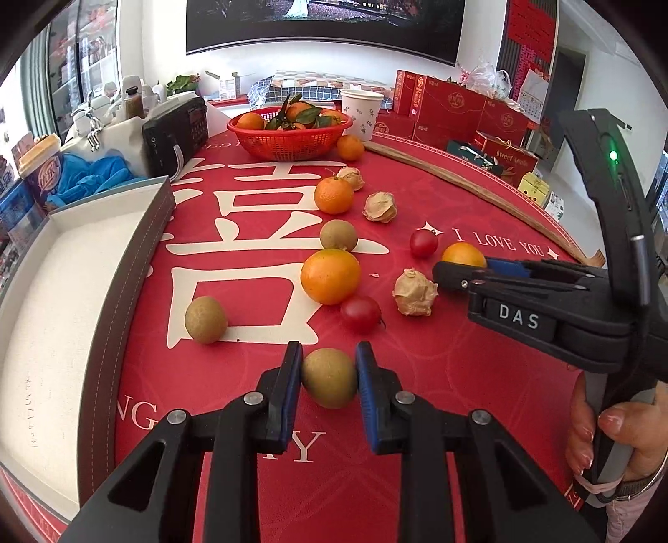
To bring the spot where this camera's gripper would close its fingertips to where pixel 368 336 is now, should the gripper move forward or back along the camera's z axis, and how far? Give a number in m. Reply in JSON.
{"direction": "forward", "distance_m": 0.021}

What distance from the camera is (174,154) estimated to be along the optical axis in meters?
0.248

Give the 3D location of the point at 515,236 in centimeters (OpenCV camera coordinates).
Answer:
(22.6, -5.9, 24.3)

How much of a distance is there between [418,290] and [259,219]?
0.488 feet

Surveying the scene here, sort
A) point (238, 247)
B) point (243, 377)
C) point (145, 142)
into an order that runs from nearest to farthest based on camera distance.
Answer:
point (243, 377) < point (238, 247) < point (145, 142)

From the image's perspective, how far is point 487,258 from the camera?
0.177 metres

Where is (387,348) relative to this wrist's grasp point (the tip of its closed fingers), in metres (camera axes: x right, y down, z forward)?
(0.036, 0.003, 0.016)

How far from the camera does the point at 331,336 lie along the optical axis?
0.150m

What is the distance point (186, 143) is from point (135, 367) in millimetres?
307

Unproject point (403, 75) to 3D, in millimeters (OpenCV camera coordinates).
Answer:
(431, -1185, 1037)

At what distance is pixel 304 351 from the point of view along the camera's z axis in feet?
0.468

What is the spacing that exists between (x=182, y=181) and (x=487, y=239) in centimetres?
36.1

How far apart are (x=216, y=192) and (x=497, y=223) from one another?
327 mm

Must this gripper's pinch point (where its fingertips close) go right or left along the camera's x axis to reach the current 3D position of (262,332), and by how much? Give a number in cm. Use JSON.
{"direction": "left", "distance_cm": 3.9}

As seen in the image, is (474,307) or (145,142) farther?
(145,142)

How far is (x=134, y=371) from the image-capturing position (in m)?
0.120

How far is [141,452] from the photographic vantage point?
4.7 cm

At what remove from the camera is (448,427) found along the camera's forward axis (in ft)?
0.219

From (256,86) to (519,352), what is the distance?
5.684 feet

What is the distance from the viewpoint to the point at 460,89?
0.939 m

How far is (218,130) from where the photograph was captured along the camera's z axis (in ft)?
1.281

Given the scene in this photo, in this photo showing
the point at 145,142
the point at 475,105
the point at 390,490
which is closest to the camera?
the point at 390,490

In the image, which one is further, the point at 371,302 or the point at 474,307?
the point at 371,302

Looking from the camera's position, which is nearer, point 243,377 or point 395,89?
point 243,377

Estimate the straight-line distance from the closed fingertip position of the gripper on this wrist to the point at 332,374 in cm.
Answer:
2.8

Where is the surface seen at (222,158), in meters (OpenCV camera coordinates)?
(-0.148, -0.178, 0.307)
